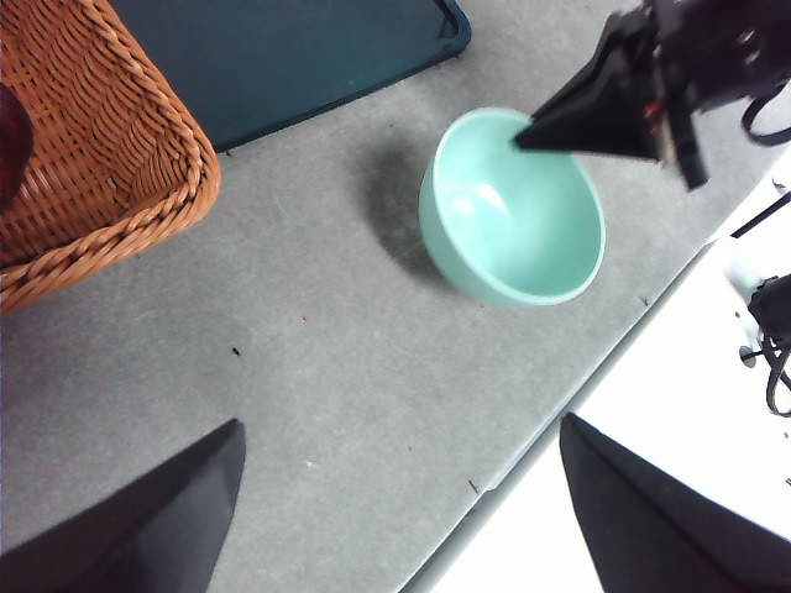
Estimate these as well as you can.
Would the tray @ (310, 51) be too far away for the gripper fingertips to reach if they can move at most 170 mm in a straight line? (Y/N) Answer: Y
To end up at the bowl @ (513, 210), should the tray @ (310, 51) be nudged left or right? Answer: right
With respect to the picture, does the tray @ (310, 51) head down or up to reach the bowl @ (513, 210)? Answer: down
